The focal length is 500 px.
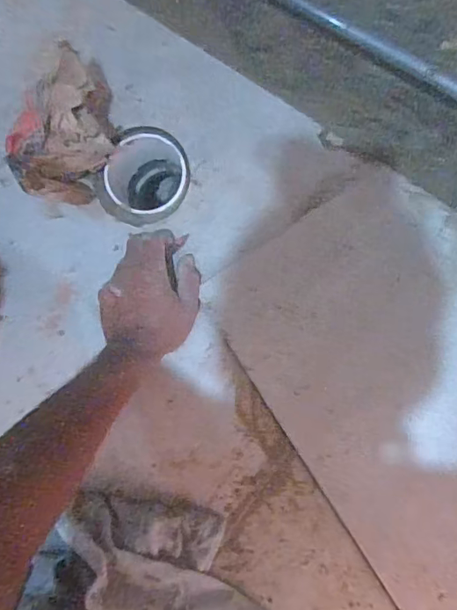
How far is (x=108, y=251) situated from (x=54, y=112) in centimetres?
15.1

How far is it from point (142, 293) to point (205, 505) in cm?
24.4

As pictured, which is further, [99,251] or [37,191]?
[99,251]

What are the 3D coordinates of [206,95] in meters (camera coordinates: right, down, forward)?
(-0.023, -0.233, 0.569)

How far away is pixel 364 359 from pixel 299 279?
0.108 metres

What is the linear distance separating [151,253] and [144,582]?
33.5 cm

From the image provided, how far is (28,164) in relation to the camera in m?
0.518

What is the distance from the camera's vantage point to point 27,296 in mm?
593

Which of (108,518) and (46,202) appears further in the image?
(46,202)

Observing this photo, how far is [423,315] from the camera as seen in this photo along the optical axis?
0.506m

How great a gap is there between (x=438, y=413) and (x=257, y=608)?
273mm

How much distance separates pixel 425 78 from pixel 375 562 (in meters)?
0.533

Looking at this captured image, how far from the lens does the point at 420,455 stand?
490 mm

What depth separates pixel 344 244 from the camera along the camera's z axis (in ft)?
1.700

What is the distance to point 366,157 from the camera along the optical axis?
20.68 inches

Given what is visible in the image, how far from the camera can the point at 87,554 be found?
1.635ft

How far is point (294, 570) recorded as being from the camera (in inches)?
20.52

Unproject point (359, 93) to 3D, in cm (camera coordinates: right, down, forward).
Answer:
(15.1, -24.3, 57.8)

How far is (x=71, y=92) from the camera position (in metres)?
0.493

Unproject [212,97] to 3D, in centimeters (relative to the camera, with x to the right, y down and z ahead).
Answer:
(-1.7, -23.1, 56.7)
